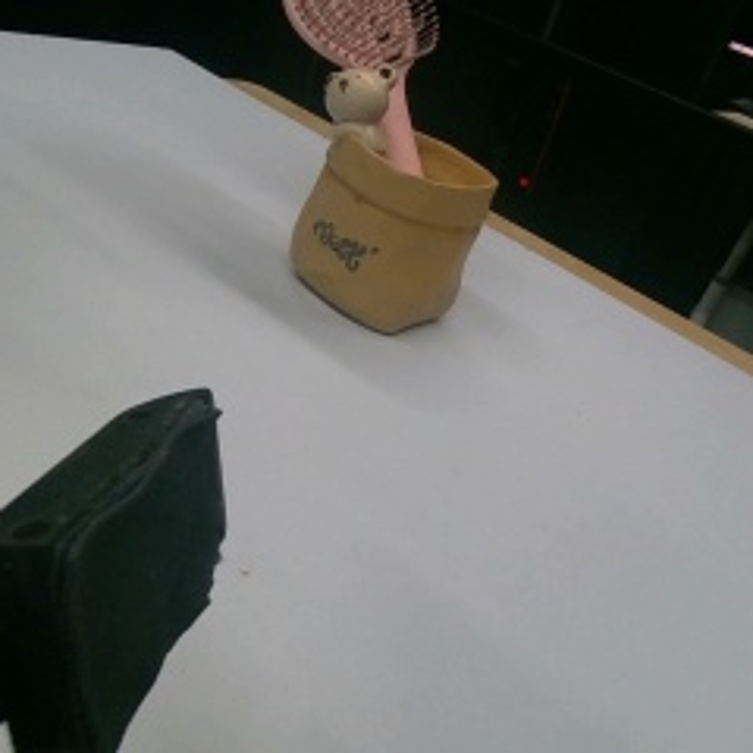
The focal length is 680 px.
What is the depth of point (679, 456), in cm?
31.7
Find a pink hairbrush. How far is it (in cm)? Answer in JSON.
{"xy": [365, 32], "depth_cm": 31.4}
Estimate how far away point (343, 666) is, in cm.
17.3
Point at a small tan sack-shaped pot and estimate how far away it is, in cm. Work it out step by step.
Location: (390, 224)
Edges: (314, 191), (461, 261)
Apparent span = sqrt((461 - 314)^2 + (261 - 191)^2) = 163 px
Actual span: about 7.4 cm
Depth = focal length * actual span / apparent span = 680 * 7.4 / 163 = 30.9 cm
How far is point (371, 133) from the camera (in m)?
0.30
